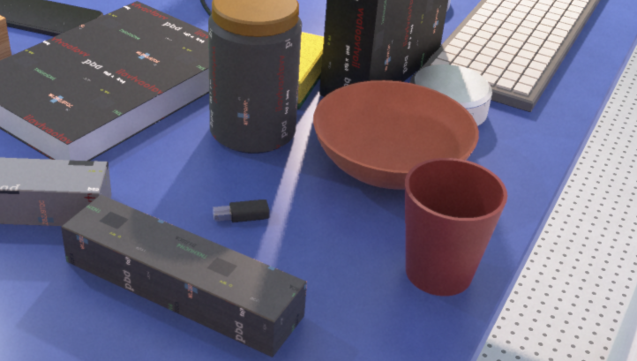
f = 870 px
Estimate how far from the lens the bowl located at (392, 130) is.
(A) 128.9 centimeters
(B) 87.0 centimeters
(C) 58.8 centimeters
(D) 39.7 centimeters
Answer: (B) 87.0 centimeters
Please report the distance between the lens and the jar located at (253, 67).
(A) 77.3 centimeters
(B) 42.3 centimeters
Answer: (A) 77.3 centimeters
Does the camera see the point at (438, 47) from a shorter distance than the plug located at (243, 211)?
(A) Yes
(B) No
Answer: (B) No
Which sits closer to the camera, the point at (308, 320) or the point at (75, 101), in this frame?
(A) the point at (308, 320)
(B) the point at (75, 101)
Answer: (A) the point at (308, 320)
